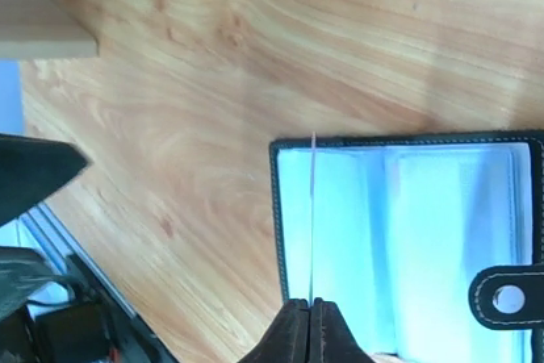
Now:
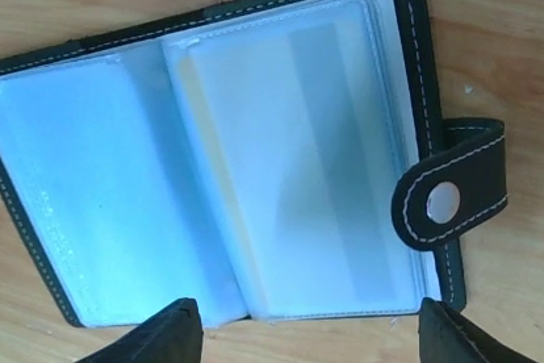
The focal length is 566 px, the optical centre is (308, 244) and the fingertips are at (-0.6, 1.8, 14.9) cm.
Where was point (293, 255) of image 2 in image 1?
[433, 317]
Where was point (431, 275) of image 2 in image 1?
out of view
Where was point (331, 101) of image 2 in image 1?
[477, 214]
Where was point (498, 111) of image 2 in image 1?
out of view
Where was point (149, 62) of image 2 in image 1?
[376, 161]
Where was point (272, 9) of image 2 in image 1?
[454, 145]
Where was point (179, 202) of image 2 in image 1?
[373, 257]
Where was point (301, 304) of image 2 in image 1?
[431, 356]
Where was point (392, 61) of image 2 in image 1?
[523, 196]
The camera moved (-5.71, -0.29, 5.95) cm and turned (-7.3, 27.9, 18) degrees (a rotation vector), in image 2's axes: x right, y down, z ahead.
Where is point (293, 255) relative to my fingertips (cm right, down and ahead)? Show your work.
In image 1: (433, 317)
Lens distortion: small
With the camera's turn undone = (433, 317) rotated by (7.3, -27.9, -18) degrees = (161, 246)
Disparity in x = 161 − 293 = -132 px
Pixels from centre = 161 − 308 = -147 px
Depth = (focal length × move right − pixels from centre × move ahead) / disparity = (566 × (-5.71) − (-147) × 5.95) / (-132) = (-3231.86 − (-874.65)) / (-132) = -2357.21 / (-132) = 17.9 cm
Right of the camera = (x − centre x) × depth / focal length = (293 − 308) × 17.9 / 566 = -0.5 cm
Down from the camera = (y − centre y) × depth / focal length = (255 − 244) × 17.9 / 566 = 0.3 cm
From the fingertips = (right, down, depth) − fingertips = (-0.5, 0.3, 17.9) − (-0.6, 1.8, 14.9) = (0.1, -1.5, 3.0) cm
Would closing now pinch that exact spot? no
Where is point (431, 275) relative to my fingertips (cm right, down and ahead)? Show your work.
In image 1: out of view, so can't triangulate
Depth by eye ≈ 17.0 cm
Right of the camera = (x − centre x) × depth / focal length = (431 − 308) × 17.0 / 566 = 3.7 cm
Down from the camera = (y − centre y) × depth / focal length = (275 − 244) × 17.0 / 566 = 0.9 cm
From the fingertips = (right, down, depth) − fingertips = (3.7, 0.9, 17.0) − (-0.6, 1.8, 14.9) = (4.3, -0.9, 2.1) cm
Would closing now pinch that exact spot? no
